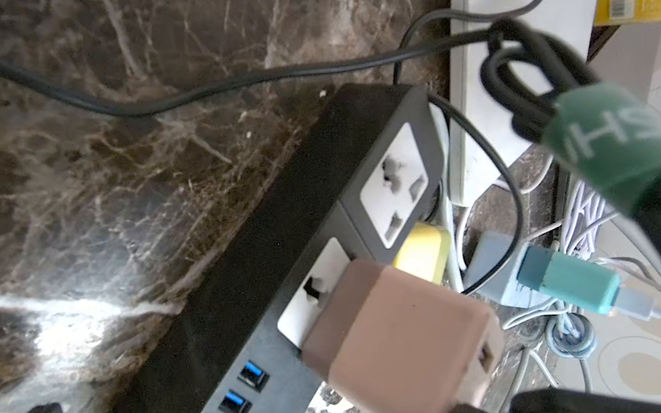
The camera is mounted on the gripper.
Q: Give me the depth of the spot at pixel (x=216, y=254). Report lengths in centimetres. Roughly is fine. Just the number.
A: 13
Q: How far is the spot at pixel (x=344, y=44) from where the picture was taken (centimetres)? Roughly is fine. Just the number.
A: 16
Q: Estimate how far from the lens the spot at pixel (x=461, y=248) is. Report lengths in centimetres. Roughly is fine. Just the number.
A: 28
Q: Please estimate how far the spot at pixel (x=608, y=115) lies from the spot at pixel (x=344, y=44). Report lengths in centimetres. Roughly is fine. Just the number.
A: 9
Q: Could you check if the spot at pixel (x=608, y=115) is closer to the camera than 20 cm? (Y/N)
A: Y
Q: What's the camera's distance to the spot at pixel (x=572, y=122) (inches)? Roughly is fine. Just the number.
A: 4
